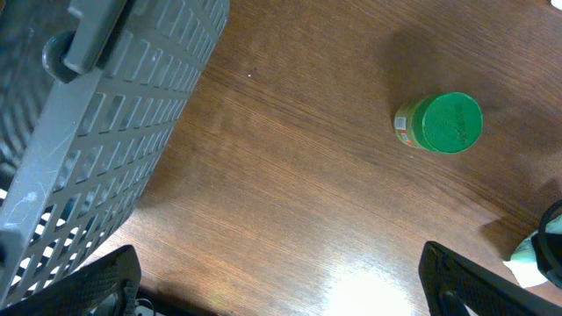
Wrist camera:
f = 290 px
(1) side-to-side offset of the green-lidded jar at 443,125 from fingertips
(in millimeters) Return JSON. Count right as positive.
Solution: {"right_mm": 173}
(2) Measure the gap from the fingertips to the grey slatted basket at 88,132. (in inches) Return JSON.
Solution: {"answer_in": 5.7}
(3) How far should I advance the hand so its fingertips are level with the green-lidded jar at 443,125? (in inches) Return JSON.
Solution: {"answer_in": 8.6}
